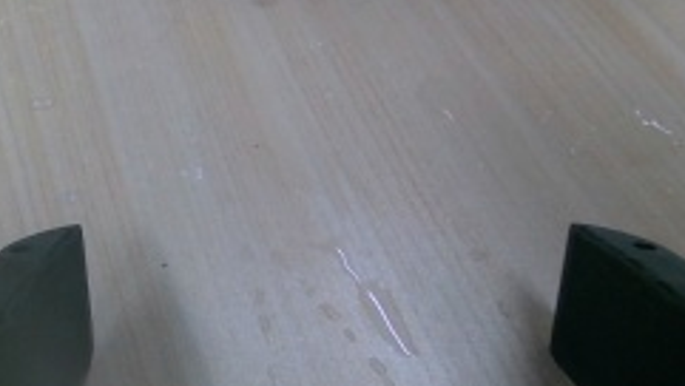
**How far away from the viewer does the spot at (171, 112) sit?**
Roughly 12.6 cm from the viewpoint.

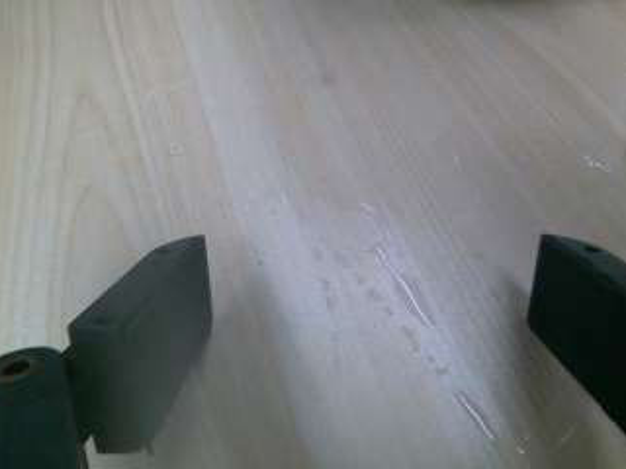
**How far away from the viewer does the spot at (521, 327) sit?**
Roughly 9.9 cm from the viewpoint.

